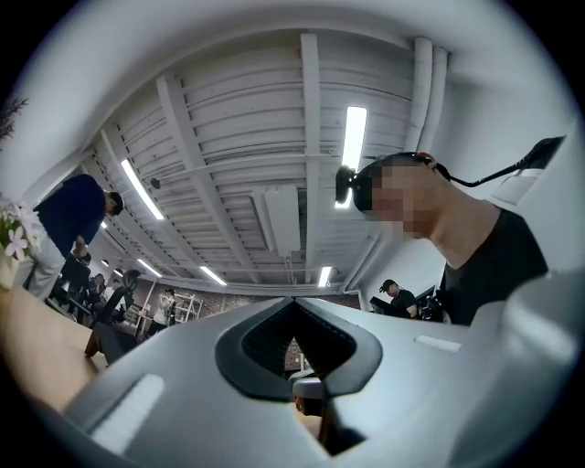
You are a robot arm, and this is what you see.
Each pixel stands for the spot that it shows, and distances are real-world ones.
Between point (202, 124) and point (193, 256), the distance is 3.36 metres.
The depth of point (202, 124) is 1.43 metres.
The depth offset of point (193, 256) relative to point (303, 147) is 1.73 metres.
